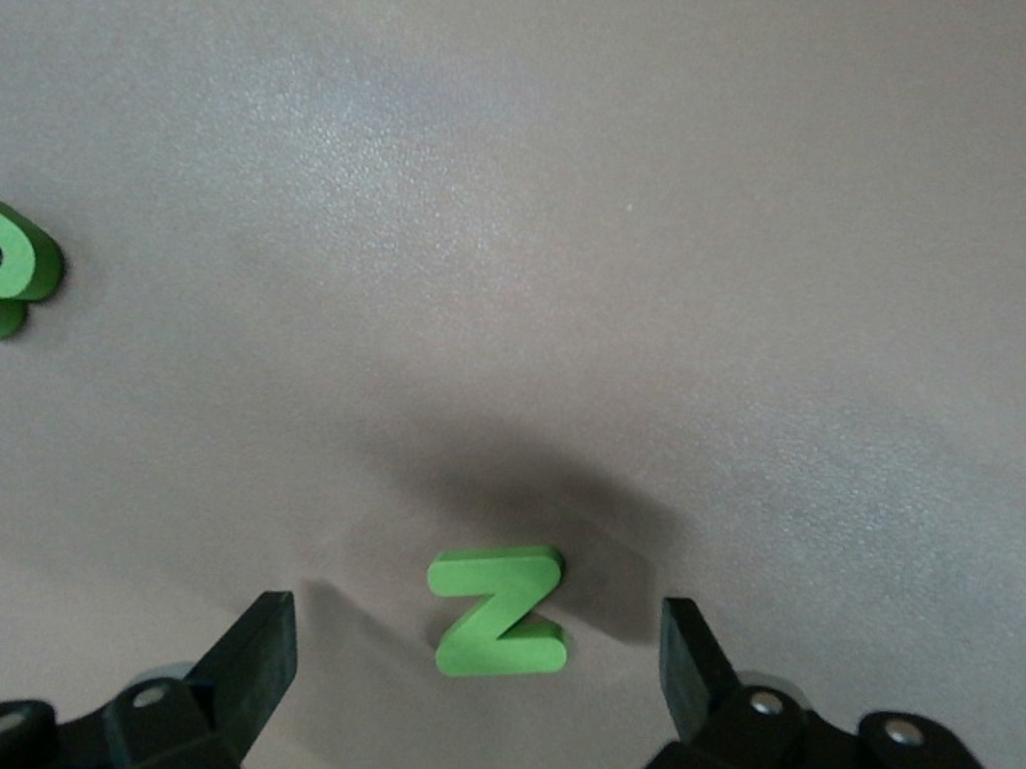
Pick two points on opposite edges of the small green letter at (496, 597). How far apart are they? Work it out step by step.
Actual size ≈ 3.0 cm
Edges: (494, 550), (500, 673)
Size in the image = √((500 − 494)² + (673 − 550)²) = 123 px
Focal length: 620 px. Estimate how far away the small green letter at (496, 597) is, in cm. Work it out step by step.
Depth = focal length × actual size ÷ size in the image = 620 × 3.0 ÷ 123 = 15.1 cm
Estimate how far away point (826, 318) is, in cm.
14.5
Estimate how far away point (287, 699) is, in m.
0.162
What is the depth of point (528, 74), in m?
0.141
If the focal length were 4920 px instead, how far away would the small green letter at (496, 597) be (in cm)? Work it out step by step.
Depth = focal length × actual size ÷ size in the image = 4920 × 3.0 ÷ 123 = 120.0 cm
